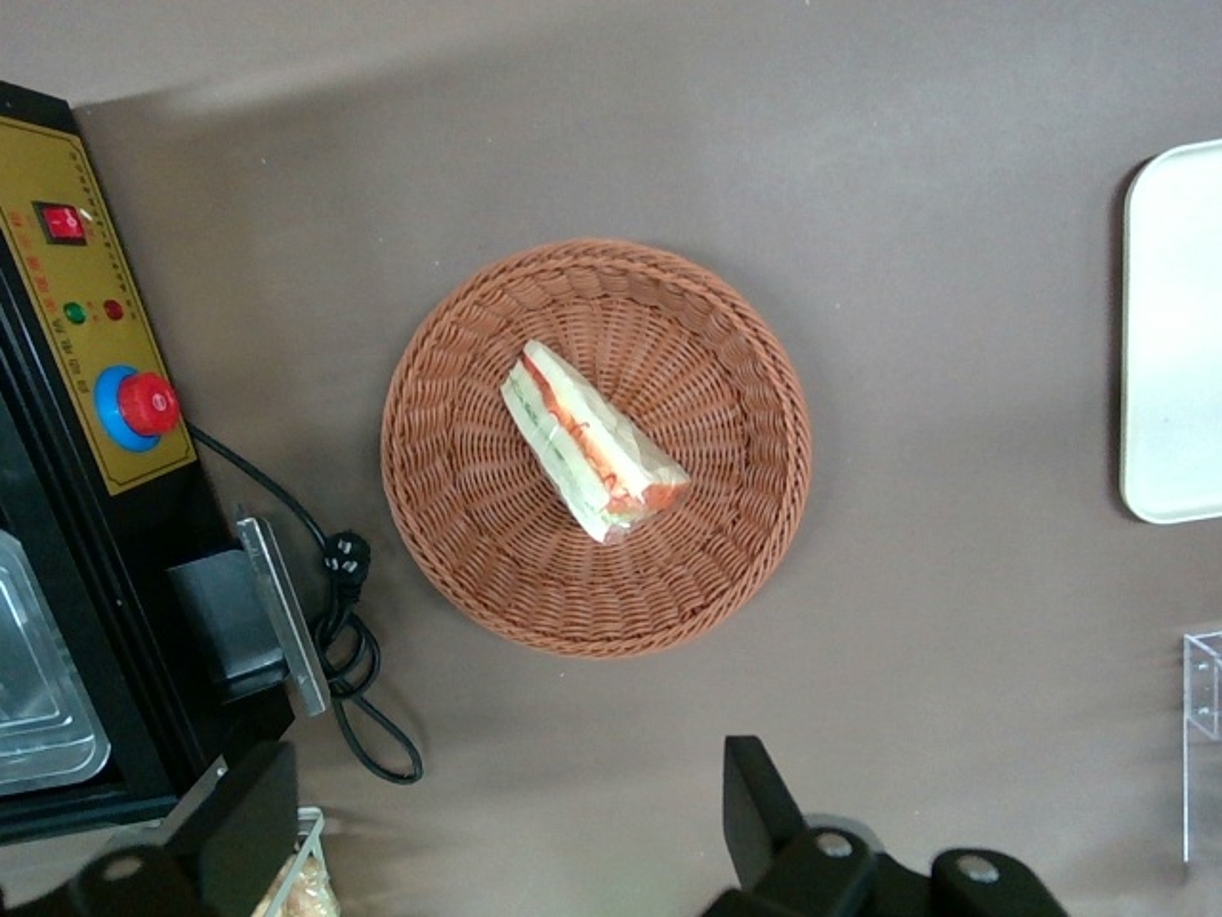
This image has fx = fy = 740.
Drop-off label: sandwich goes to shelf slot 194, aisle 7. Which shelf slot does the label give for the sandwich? Slot 194
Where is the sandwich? The sandwich is in the brown basket.
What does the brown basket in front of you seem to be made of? It seems to be made of woven wicker or a similar woven material.
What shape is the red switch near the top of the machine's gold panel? It is rectangular.
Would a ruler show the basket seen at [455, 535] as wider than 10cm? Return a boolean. True
